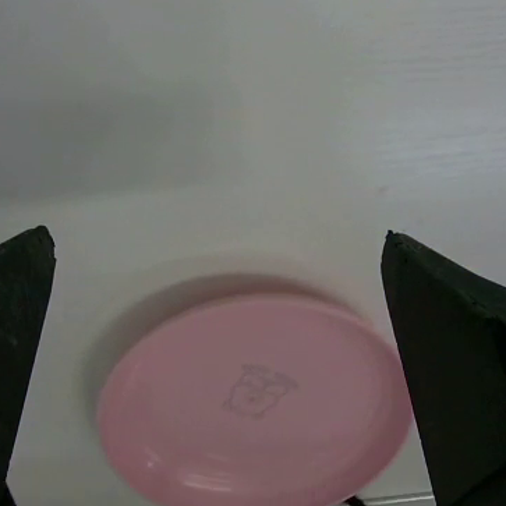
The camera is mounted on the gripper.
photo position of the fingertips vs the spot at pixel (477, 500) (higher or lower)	Higher
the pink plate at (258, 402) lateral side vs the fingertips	Right
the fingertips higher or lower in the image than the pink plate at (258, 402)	Higher
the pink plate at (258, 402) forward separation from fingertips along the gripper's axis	3.5cm
